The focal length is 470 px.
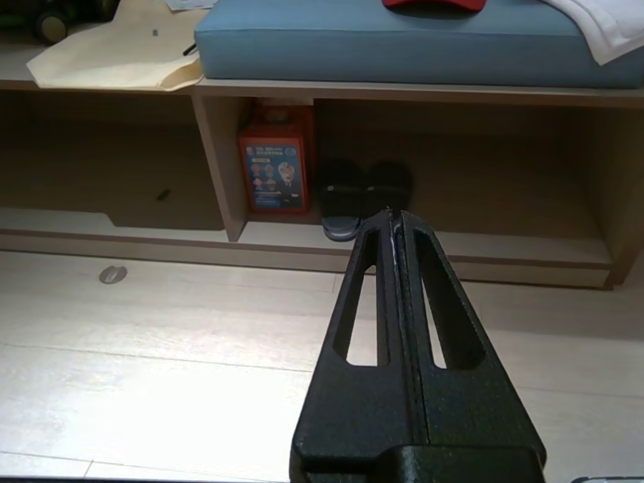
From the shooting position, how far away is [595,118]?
1014 millimetres

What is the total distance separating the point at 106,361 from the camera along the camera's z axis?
0.90 meters

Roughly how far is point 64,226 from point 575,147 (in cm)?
123.4

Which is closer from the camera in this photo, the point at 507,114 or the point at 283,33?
the point at 283,33

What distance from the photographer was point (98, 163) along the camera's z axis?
1.28 m

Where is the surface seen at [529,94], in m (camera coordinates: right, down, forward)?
(0.324, -0.228, 0.701)

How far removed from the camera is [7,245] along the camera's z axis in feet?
3.72

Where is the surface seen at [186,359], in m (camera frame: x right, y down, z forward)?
(-0.252, 0.221, 0.893)

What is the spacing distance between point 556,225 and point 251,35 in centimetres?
73.3

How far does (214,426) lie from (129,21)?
2.769 feet

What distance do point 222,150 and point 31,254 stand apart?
581 mm

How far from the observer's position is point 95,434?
79.2 centimetres

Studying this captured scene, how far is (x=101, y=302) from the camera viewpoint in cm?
101.0

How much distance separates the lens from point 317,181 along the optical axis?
1106 millimetres

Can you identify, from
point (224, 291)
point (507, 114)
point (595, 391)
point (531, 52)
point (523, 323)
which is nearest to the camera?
point (531, 52)

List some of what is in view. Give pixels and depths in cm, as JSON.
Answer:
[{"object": "shelf", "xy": [505, 244], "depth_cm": 96.2}]

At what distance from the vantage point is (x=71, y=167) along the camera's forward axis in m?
1.27

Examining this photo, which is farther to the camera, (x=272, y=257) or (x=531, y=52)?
(x=272, y=257)
